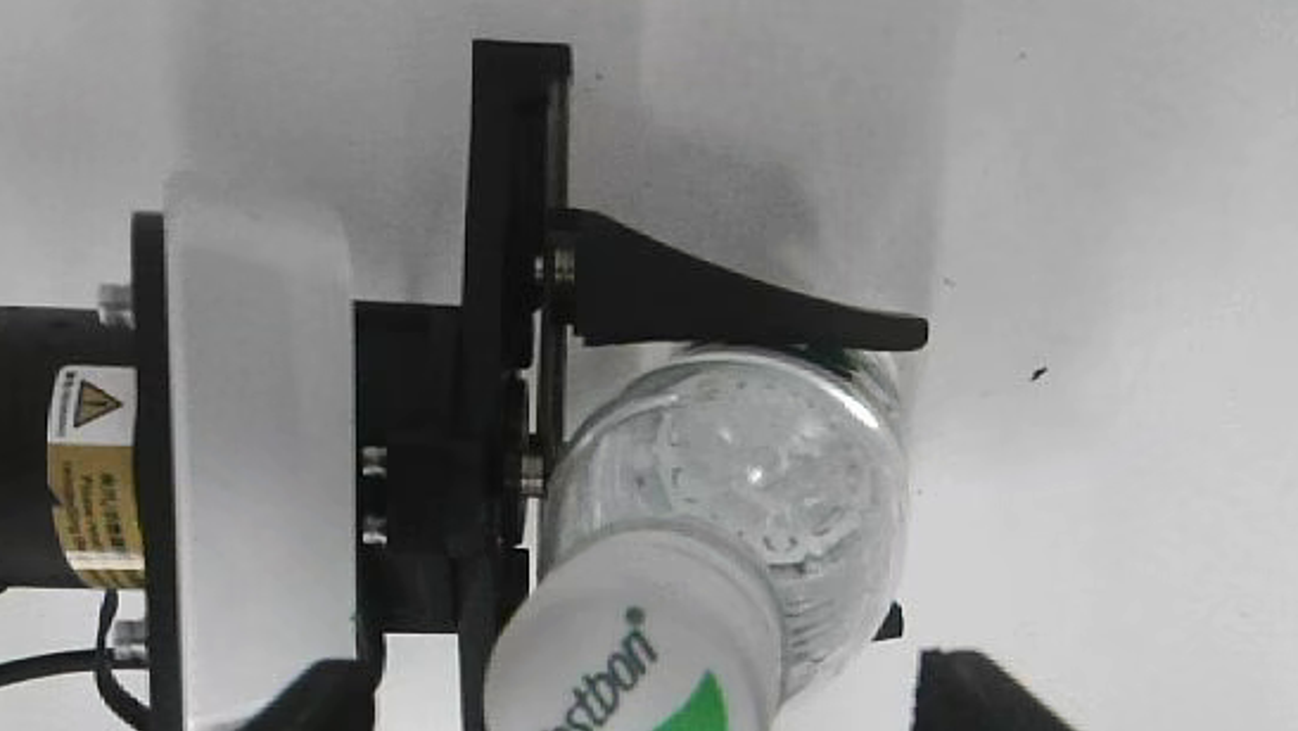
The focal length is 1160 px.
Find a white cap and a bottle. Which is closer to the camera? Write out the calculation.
White cap: at (639, 665), depth ≈ 11.9 cm
Bottle: at (777, 506), depth ≈ 17.6 cm
Comparison: 11.9 < 17.6
Closer to the camera: white cap
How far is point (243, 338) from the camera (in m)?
0.138
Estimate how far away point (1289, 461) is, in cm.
26.8
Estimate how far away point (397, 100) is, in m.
0.286
